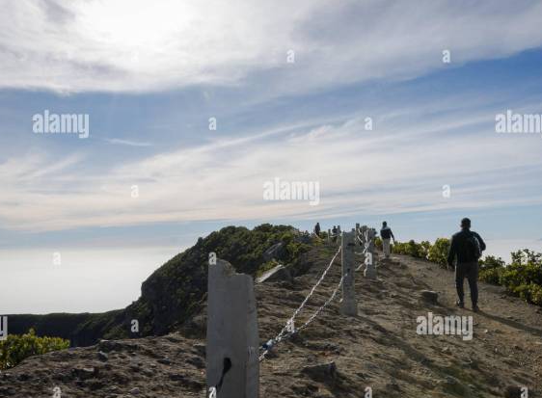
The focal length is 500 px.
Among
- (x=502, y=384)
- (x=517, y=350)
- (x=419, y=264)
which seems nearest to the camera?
(x=502, y=384)

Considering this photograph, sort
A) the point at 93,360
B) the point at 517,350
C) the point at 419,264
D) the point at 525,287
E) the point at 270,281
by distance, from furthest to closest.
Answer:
the point at 419,264
the point at 525,287
the point at 270,281
the point at 517,350
the point at 93,360

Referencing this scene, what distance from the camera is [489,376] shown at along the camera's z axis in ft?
27.5

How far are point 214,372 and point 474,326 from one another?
10118 mm

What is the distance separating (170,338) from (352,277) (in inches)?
177

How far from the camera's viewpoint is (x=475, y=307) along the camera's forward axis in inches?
549

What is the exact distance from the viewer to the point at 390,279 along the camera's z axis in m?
17.0

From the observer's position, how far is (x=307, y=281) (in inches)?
525

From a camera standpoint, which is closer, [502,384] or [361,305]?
[502,384]

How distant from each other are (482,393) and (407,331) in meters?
2.78

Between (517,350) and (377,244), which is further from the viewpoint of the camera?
(377,244)

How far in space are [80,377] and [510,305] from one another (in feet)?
47.0

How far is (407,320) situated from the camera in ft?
37.1

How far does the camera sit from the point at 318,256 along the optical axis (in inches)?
717

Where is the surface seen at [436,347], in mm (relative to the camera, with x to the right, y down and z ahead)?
(3197, 2875, 9528)

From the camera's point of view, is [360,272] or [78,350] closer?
[78,350]

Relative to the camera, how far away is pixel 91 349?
5971 millimetres

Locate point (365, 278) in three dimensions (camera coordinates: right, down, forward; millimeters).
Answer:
(3027, 2558, 15859)

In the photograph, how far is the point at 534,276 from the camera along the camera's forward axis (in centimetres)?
1814

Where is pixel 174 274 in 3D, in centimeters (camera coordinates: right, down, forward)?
(-1102, 862, 5764)

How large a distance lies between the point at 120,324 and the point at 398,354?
2738 inches

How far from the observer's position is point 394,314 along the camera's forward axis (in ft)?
38.3

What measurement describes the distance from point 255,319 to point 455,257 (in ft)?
35.4
